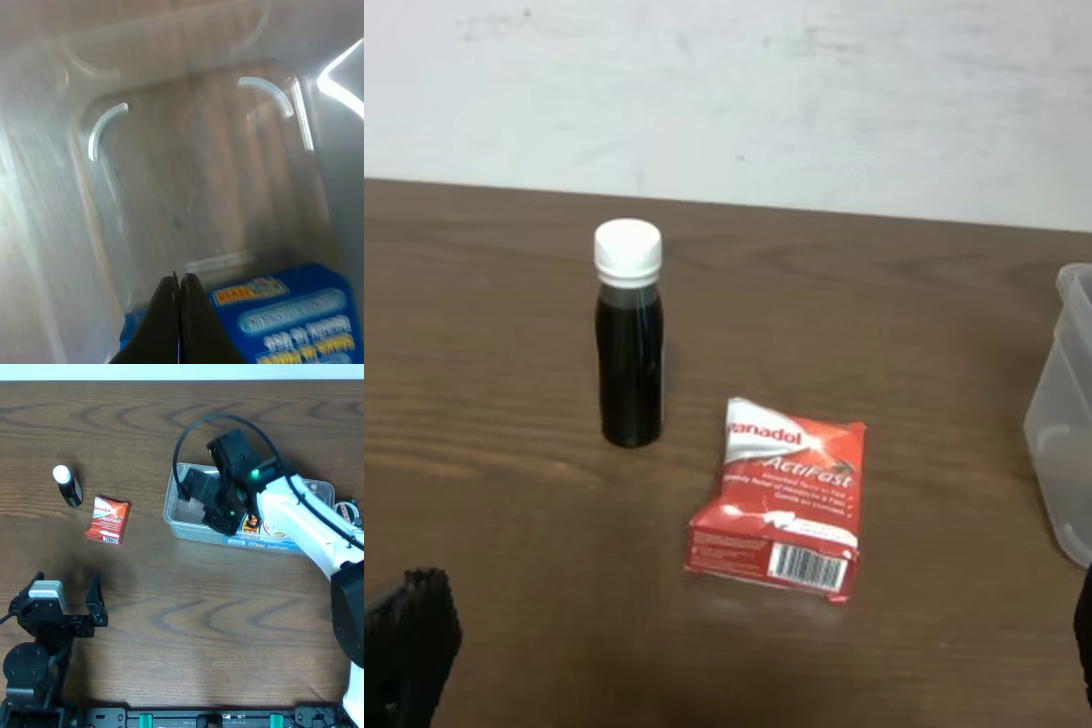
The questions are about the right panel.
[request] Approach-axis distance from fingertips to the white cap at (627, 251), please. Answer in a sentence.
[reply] Counting only the direction the gripper points, the white cap at (627, 251) is ahead of the jaw tips by 8.2 inches.
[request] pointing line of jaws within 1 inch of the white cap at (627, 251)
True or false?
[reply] false
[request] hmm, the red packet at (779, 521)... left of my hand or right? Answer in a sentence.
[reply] With respect to the fingers, the red packet at (779, 521) is located on the right.
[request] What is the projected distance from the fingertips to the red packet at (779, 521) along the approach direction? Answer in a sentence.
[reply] The forward offset of the red packet at (779, 521) from the gripper's fingertips along the gripper's pointing direction is 5.6 inches.
